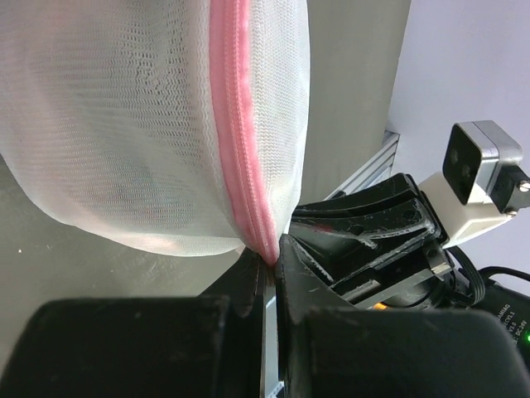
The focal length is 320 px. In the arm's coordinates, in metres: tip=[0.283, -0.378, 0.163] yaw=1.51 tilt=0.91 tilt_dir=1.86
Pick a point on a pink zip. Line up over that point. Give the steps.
Pink zip: at (228, 14)
Spot straight below the gripper: (115, 153)
Error right in the picture ~ -0.014 m (measured in the arm's xy plane; from this camera angle, the point appears right of the landing spot)
Error up in the picture ~ 0.092 m
Picture right, in the arm's axes = (cos(yaw), sin(yaw)) = (cos(1.51), sin(1.51)) = (0.061, 0.998)
Picture up, in the arm's axes = (-sin(yaw), cos(yaw)) = (-0.998, 0.061)
Move = error right * picture right + error up * picture up = -0.014 * (0.061, 0.998) + 0.092 * (-0.998, 0.061) = (-0.093, -0.008) m
Target = tip + move = (0.283, -0.378) + (-0.093, -0.008) = (0.190, -0.386) m
Distance to move = sqrt((-0.093)**2 + (-0.008)**2) = 0.093 m
Lined up before the move (within 0.02 m)? 0.093 >= 0.02, so no
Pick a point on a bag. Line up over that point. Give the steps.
Bag: at (153, 128)
Spot straight below the gripper: (115, 153)
Error right in the picture ~ -0.032 m (measured in the arm's xy plane; from this camera angle, the point appears right of the landing spot)
Error up in the picture ~ 0.059 m
Picture right, in the arm's axes = (cos(yaw), sin(yaw)) = (cos(1.51), sin(1.51)) = (0.061, 0.998)
Picture up, in the arm's axes = (-sin(yaw), cos(yaw)) = (-0.998, 0.061)
Move = error right * picture right + error up * picture up = -0.032 * (0.061, 0.998) + 0.059 * (-0.998, 0.061) = (-0.061, -0.028) m
Target = tip + move = (0.283, -0.378) + (-0.061, -0.028) = (0.222, -0.406) m
Distance to move = sqrt((-0.061)**2 + (-0.028)**2) = 0.067 m
Lined up before the move (within 0.02 m)? 0.067 >= 0.02, so no
